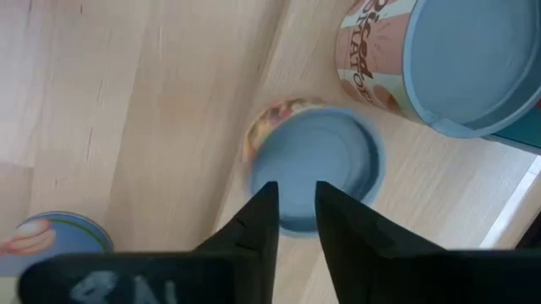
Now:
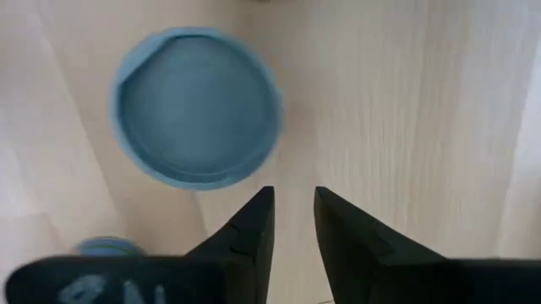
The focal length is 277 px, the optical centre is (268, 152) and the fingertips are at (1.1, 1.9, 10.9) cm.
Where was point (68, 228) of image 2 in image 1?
[48, 194]
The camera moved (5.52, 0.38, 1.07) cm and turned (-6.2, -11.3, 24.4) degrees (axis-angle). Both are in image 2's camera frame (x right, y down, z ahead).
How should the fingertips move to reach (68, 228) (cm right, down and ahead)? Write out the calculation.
Match in image 1: (48, 194)
Lens distortion: small
Corrected for the turn = (48, 194) rotated by (6.2, 11.3, -24.4) degrees = (153, 226)
Disparity in x = 153 - 68 = 85 px
Pixels from centre = 153 - 268 = -115 px
Depth = (focal length * move right - pixels from centre * move ahead) / disparity = (277 * 5.52 - (-115) * 1.07) / 85 = (1529.04 - (-123.05)) / 85 = 1652.09 / 85 = 19.4 cm
Right of the camera ≈ -14.2 cm
Down from the camera ≈ 5.4 cm
Offset = (right, down, depth) - fingertips = (-14.2, 5.4, 19.4) - (1.1, 1.9, 10.9) = (-15.3, 3.5, 8.5) cm
Between the fingers? no
